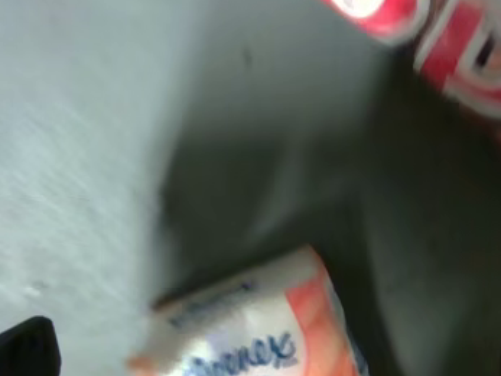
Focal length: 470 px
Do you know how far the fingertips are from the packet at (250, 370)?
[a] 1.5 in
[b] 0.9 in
[b] 0.9 in
